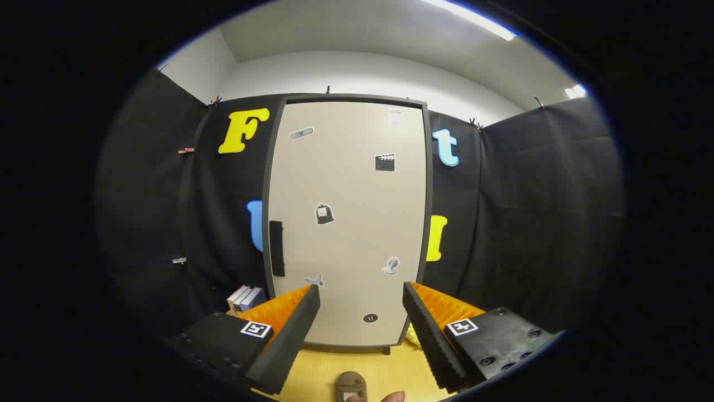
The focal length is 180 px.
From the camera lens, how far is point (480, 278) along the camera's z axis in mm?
818

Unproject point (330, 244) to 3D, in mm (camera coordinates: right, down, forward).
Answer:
(-62, 85, 366)

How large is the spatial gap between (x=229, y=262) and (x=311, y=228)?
74.8 centimetres

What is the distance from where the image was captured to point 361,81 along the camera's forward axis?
923 mm

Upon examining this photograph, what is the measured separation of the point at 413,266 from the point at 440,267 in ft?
2.28

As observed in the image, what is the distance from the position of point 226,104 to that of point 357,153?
121.6cm

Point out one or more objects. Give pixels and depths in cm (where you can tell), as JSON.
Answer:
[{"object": "light wooden floor", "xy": [318, 374]}, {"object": "brown shoe", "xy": [351, 386]}, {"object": "shoe cabinet", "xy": [348, 223], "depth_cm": 36.8}, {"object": "dark vertical handle", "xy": [276, 248], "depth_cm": 35.8}, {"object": "white wall", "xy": [362, 75], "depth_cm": 92.6}]

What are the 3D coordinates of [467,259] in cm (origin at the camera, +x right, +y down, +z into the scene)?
(64.1, 35.1, 92.5)

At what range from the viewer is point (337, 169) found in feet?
1.22

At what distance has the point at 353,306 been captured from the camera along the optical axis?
363mm

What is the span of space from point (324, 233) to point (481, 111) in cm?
147.9

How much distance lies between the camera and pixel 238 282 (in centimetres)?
73.6

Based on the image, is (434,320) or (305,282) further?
(305,282)

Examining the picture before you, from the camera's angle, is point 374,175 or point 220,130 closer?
point 374,175

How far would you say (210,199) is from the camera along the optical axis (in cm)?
74.3

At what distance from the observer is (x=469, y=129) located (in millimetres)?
926

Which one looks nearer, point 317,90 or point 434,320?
point 434,320

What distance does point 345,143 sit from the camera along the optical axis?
37.1 centimetres
